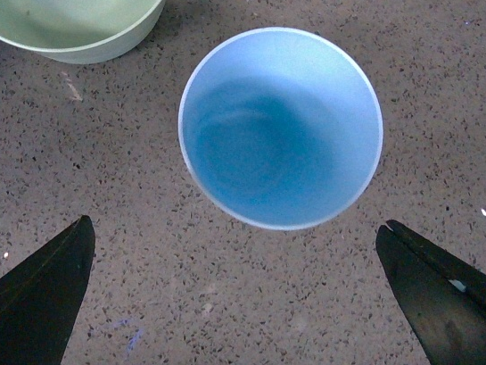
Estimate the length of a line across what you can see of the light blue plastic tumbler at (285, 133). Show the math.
Physical size ~ 7.6 cm
Edges: (207, 55), (353, 201)
Size in the image = sqrt((353 - 207)**2 + (201 - 55)**2) = 206 px
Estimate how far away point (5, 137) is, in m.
0.21
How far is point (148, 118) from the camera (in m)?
0.22
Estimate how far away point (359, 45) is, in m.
0.23
